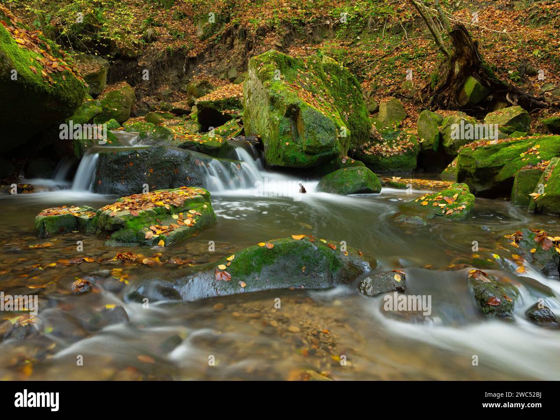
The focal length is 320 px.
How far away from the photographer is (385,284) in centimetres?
383

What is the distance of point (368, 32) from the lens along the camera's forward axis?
22.2 meters

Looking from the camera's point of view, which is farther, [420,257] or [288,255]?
[420,257]

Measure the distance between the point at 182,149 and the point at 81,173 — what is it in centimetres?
292

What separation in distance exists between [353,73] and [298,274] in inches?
779

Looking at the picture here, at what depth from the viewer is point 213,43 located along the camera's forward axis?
2486 centimetres

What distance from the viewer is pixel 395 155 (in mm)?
13187

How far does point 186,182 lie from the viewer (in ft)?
29.0

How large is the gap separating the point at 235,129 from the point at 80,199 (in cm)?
708

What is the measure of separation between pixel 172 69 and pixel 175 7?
21.2 feet

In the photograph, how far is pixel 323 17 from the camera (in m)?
22.8

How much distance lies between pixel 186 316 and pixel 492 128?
13.9 m

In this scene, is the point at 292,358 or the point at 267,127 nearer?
the point at 292,358

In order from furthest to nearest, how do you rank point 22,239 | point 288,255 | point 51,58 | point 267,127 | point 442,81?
point 442,81
point 267,127
point 51,58
point 22,239
point 288,255

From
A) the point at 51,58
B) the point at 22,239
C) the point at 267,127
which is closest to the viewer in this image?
the point at 22,239

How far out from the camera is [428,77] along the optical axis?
18274 mm

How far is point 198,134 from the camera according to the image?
1356cm

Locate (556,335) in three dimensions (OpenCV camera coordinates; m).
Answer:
(2.77, 1.26, 3.22)

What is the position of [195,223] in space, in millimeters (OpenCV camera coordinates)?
(-1451, 238, 5479)

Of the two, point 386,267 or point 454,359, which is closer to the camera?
point 454,359

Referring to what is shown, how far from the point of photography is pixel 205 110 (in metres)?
15.6

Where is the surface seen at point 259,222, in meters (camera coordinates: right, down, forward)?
(-0.42, 0.26, 6.57)

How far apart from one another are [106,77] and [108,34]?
99.8 inches
